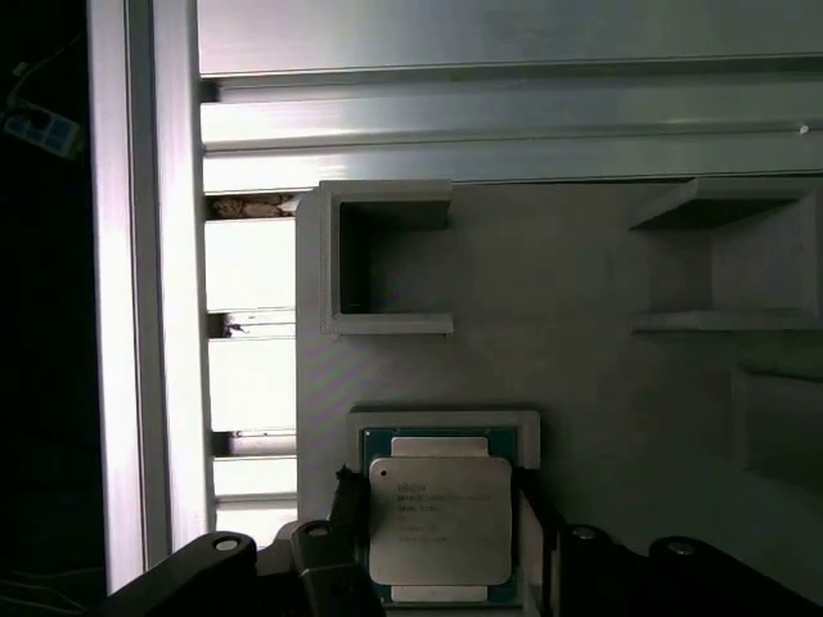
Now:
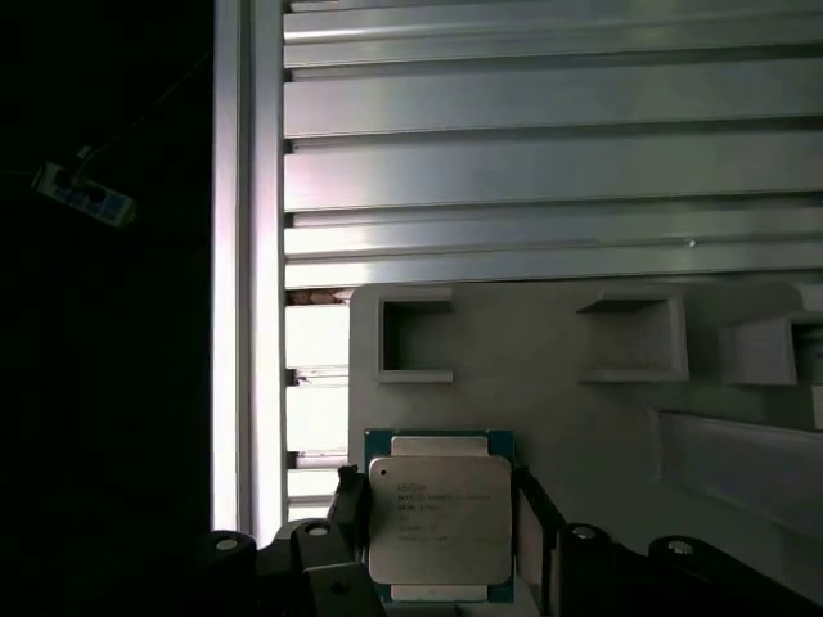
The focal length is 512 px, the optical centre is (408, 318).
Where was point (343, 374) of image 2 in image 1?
[290, 321]
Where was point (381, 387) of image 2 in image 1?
[342, 341]
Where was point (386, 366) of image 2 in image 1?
[347, 307]
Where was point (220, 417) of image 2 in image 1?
[112, 383]
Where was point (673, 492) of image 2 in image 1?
[763, 488]
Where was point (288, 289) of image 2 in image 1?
[209, 196]
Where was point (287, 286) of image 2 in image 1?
[207, 190]
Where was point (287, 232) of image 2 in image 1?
[205, 108]
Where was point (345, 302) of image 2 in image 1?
[293, 215]
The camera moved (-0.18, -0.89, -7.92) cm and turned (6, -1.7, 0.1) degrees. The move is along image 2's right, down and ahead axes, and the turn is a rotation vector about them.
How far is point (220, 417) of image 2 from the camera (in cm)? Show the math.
Match in image 1: (112, 383)
Lens distortion: small
Without the rotation = (112, 383) rotated by (-6, 1.7, -0.1) degrees = (127, 437)
Disparity in x = 127 - 220 = -93 px
Pixels from centre = 127 - 408 = -281 px
Depth = (focal length × move right - pixels from centre × move ahead) / disparity = (512 × (-0.18) - (-281) × (-7.92)) / (-93) = (-92.16 - 2225.52) / (-93) = -2317.68 / (-93) = 24.9 cm
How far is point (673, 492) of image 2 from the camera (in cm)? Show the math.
Match in image 1: (763, 488)
Lens distortion: small
Without the rotation = (763, 488) rotated by (-6, 1.7, -0.1) degrees = (802, 554)
Disparity in x = 802 - 673 = 129 px
Pixels from centre = 802 - 408 = 394 px
Depth = (focal length × move right - pixels from centre × move ahead) / disparity = (512 × (-0.18) - 394 × (-7.92)) / 129 = (-92.16 - (-3120.48)) / 129 = 3028.32 / 129 = 23.5 cm
